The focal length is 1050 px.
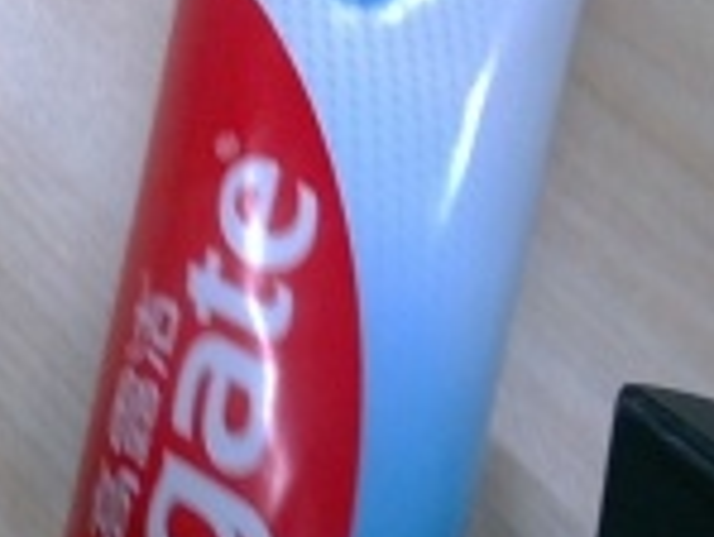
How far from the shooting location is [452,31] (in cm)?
11.1

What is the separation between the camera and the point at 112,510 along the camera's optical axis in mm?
93

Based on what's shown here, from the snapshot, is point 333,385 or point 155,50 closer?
point 333,385

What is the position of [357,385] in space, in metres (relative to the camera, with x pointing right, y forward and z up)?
(0.000, 0.098, -0.011)

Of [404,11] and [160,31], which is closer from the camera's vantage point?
[404,11]

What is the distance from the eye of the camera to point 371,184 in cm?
10.3

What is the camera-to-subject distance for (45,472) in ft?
0.396

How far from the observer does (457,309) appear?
10.5cm

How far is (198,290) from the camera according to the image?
0.098 m

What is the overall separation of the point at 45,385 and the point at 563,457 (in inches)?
2.49

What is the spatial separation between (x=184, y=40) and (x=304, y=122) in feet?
0.057

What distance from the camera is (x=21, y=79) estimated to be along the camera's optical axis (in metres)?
0.132

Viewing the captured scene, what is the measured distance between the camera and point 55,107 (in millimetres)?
131

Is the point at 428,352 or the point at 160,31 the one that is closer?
the point at 428,352

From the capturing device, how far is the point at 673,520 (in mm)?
89

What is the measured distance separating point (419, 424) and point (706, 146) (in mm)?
63

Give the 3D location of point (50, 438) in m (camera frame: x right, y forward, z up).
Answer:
(-0.037, 0.122, -0.020)

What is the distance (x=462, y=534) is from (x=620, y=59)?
69 mm

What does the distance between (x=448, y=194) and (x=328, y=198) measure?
1.2cm

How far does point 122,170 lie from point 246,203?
36mm

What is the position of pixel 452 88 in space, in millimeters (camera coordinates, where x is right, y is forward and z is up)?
(9, 109, 17)
